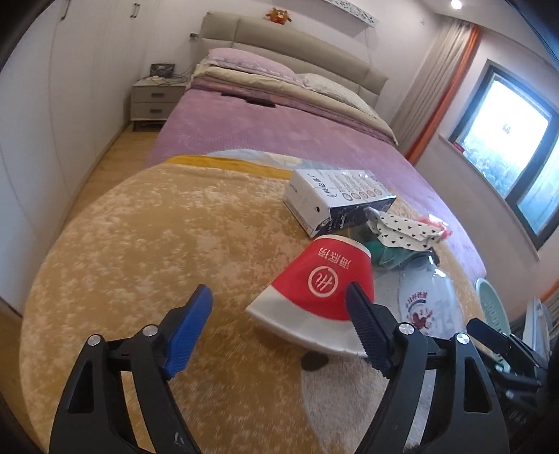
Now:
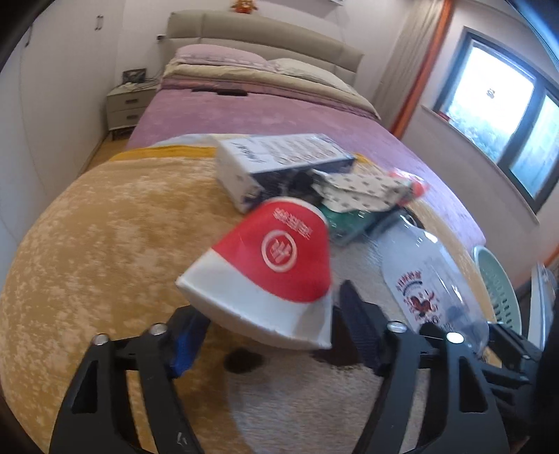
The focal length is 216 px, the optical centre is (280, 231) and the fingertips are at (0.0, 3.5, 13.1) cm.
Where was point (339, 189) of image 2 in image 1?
[389, 228]
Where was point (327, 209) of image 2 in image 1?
[379, 242]
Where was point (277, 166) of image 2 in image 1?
[346, 202]
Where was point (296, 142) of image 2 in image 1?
[353, 179]
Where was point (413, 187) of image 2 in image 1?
[442, 234]
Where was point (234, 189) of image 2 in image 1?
[309, 217]
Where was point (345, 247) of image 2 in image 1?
[384, 273]
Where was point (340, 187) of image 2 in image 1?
[389, 226]
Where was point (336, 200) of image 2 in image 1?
[386, 236]
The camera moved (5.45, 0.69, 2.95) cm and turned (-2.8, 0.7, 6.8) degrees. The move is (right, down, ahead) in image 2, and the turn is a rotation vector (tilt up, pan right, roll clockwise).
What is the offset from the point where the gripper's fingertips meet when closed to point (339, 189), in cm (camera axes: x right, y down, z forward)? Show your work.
Same point in image 1: (389, 228)
Lens distortion: too large to triangulate
Estimated depth ~ 15.2 cm
Right of the camera ~ 4.4 cm
Down from the camera ~ -3.1 cm
From the fingertips = (right, down, depth) - fingertips = (4.4, -3.1, 15.2) - (0.0, 3.5, 13.1) = (4.4, -6.6, 2.1) cm
Would the fingertips close on that exact spot? no
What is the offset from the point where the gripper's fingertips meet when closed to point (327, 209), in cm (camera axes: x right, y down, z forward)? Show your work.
Same point in image 1: (379, 242)
Lens distortion: too large to triangulate
Estimated depth ~ 15.3 cm
Right of the camera = (x - centre x) * depth / focal length = (327 - 280) * 15.3 / 216 = 3.3 cm
Down from the camera = (y - centre y) * depth / focal length = (209 - 231) * 15.3 / 216 = -1.6 cm
From the fingertips = (right, down, depth) - fingertips = (3.3, -1.6, 15.3) - (0.0, 3.5, 13.1) = (3.3, -5.1, 2.2) cm
Would the fingertips close on that exact spot? no
